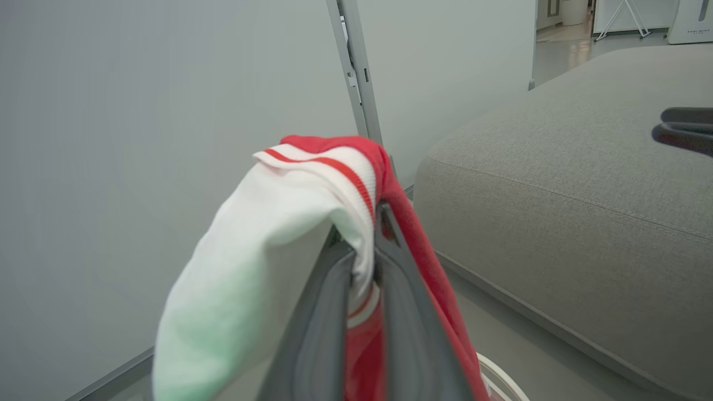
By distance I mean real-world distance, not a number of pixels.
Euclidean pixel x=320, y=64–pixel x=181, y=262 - 55.0 centimetres.
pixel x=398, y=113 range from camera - 82.4 centimetres.
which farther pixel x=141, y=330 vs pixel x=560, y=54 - Pixel x=560, y=54.
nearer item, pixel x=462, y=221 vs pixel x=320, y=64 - Pixel x=462, y=221.
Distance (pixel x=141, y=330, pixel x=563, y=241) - 81.9 centimetres.
